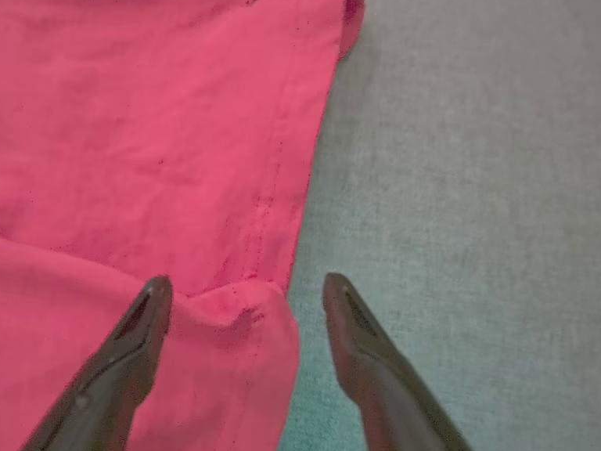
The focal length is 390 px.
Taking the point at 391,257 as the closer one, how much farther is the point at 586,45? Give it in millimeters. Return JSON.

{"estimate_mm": 58}

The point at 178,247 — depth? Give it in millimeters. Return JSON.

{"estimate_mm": 132}

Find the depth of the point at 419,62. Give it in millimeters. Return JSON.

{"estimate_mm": 186}

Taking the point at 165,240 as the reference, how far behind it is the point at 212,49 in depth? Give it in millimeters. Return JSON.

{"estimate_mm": 25}

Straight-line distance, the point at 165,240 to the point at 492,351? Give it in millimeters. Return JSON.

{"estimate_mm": 124}

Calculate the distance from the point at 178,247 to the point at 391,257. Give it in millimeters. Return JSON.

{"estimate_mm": 79}

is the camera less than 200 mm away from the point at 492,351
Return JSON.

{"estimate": true}

